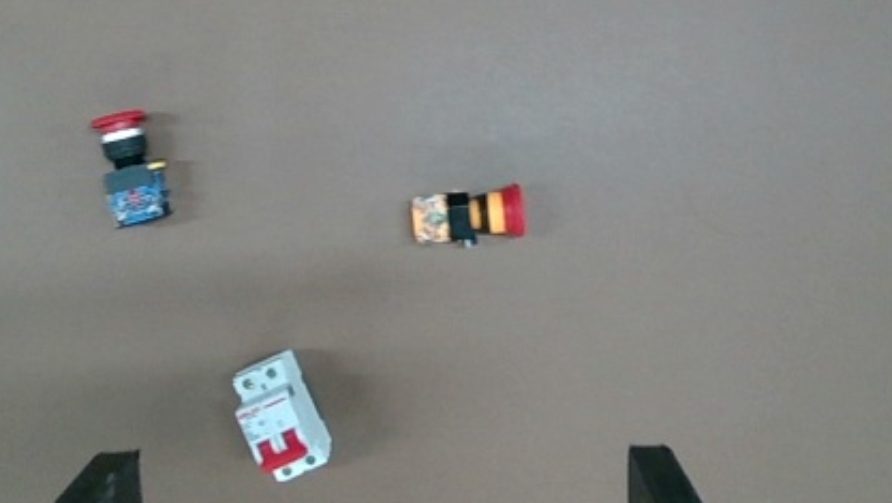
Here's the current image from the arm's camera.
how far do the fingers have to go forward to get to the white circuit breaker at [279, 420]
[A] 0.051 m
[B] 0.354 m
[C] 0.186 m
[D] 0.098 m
B
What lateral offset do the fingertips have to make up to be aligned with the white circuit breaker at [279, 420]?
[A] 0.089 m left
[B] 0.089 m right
A
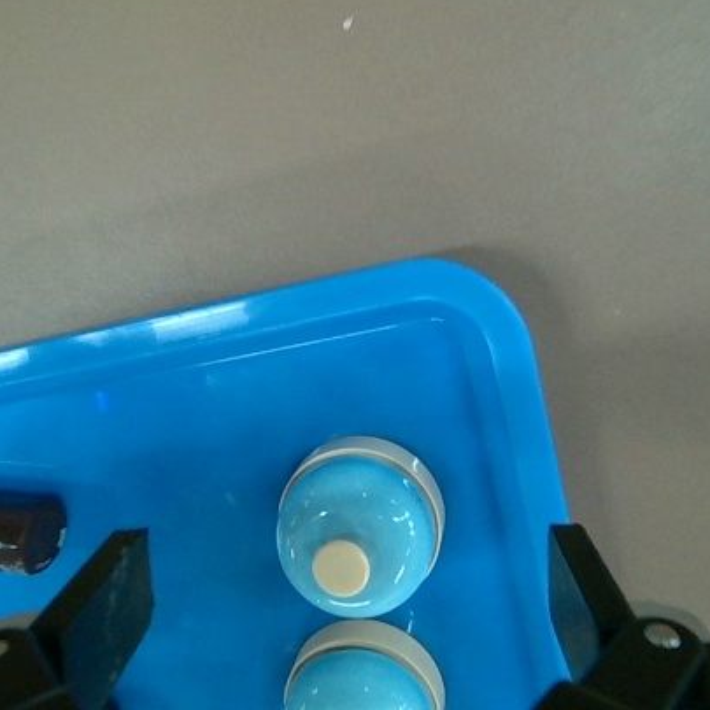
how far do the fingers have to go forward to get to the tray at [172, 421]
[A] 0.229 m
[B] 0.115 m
B
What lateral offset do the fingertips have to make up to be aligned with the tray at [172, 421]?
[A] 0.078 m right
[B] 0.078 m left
B
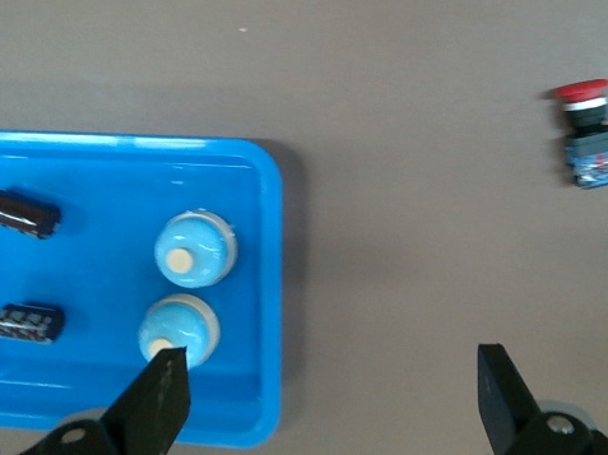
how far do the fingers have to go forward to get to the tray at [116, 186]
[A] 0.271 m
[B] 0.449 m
A
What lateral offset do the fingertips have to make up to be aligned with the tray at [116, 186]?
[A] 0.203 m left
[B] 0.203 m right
A
